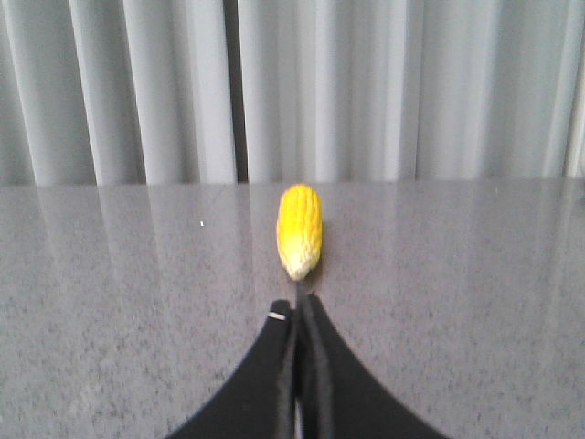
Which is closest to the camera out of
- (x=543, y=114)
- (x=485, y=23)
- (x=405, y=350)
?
(x=405, y=350)

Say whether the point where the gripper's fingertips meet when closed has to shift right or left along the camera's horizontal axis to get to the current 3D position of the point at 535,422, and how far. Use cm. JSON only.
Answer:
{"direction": "right", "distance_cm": 13.0}

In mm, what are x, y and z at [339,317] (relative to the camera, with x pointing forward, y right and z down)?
(349, 39, 84)

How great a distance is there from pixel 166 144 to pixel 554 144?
63.4 centimetres

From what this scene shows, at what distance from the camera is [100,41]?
2.386 feet

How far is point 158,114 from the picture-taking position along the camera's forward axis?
29.81 inches

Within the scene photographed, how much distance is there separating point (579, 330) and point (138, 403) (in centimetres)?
30.4

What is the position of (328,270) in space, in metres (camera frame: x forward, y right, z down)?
(0.430, 0.037, 0.059)

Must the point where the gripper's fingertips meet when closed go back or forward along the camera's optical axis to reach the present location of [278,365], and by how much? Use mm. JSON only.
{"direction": "back", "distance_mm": 35}

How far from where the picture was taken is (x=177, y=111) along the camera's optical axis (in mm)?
770

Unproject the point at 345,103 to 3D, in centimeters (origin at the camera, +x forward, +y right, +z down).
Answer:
(71.8, 9.0, -16.7)

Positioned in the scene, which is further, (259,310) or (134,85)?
(134,85)

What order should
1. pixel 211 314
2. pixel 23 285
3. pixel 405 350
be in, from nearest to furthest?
pixel 405 350 < pixel 211 314 < pixel 23 285

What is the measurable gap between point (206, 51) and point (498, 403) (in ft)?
2.10

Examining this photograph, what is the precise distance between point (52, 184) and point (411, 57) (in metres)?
0.63

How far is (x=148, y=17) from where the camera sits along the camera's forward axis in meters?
0.71

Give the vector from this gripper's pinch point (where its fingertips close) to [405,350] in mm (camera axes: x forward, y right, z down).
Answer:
(192, 76, 65)

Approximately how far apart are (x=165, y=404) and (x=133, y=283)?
0.17 metres

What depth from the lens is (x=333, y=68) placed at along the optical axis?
0.69 m

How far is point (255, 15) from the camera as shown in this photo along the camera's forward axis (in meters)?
0.68

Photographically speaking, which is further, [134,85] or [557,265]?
[134,85]

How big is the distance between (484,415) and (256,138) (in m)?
0.57

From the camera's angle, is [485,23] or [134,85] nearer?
[485,23]

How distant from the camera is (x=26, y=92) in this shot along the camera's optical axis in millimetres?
728

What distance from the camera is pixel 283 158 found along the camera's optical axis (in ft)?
2.50

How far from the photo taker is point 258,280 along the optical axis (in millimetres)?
413

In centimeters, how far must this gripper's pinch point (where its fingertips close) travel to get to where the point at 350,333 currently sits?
22.5
